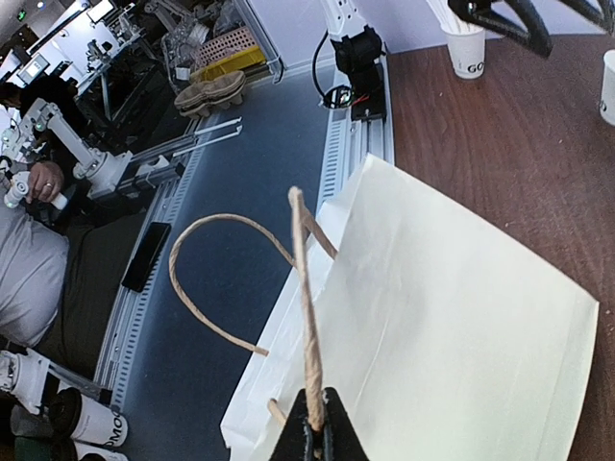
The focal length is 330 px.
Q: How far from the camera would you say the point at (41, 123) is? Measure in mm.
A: 654 millimetres
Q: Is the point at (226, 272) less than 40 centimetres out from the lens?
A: Nope
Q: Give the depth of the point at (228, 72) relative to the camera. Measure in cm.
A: 92.7 centimetres
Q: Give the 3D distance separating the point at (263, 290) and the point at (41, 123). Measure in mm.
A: 797 millimetres
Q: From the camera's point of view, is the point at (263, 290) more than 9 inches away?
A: Yep
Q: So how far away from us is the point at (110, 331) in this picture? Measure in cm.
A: 56.7 centimetres
